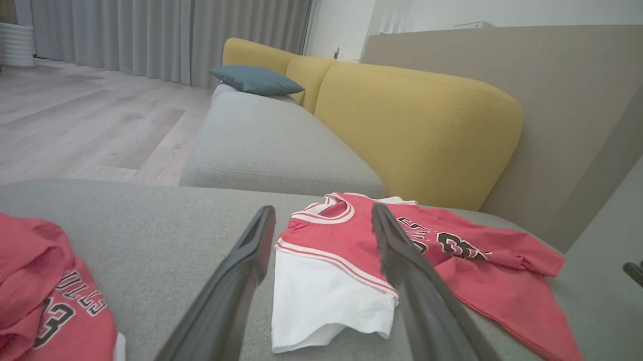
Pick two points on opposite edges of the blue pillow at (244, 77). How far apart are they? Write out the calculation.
Physical size ≈ 65.0 cm
Opposite edges: (210, 71), (304, 89)
Size in pixels = √((304 − 210)² + (89 − 71)²) = 96 px
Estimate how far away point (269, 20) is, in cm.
307.7
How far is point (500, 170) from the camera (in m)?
0.740
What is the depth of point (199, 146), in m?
0.639
